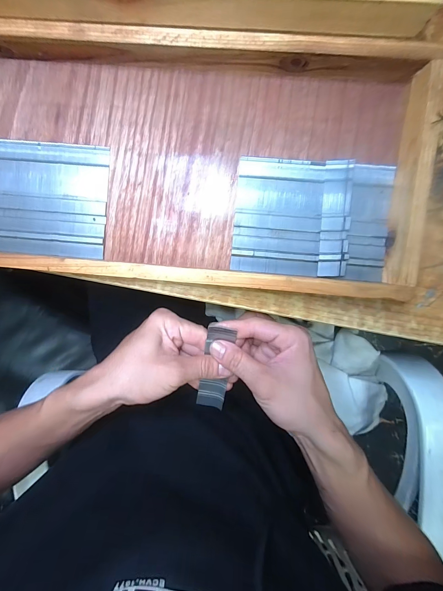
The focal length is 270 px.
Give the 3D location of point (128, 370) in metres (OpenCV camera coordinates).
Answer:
(-0.086, 0.065, 0.244)

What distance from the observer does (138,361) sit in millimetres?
247

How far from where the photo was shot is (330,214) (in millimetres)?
244

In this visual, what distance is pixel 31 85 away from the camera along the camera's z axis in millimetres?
223

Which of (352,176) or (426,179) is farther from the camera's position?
(352,176)

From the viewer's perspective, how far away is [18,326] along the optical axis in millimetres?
624

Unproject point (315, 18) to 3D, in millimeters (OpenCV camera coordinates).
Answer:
(66, -203, 188)

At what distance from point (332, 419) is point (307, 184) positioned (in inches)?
8.23

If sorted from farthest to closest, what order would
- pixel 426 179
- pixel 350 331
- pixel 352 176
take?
pixel 350 331, pixel 352 176, pixel 426 179

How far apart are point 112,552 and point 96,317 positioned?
1.259ft

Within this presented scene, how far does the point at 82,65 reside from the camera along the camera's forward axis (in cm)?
22.1

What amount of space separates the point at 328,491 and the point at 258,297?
20.4 cm

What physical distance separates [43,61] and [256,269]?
10.67 inches

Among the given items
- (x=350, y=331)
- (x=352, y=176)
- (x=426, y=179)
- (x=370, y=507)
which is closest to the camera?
(x=426, y=179)

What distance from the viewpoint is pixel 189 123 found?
23.3cm

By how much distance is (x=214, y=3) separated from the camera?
181 millimetres

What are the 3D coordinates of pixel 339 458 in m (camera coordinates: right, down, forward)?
(0.098, 0.137, 0.252)

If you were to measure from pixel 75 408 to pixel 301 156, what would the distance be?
306mm

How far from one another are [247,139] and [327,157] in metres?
0.073

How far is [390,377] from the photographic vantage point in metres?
0.448

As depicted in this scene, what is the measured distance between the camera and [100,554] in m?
0.209

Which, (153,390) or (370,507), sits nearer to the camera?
(153,390)

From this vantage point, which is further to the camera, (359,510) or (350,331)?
(350,331)
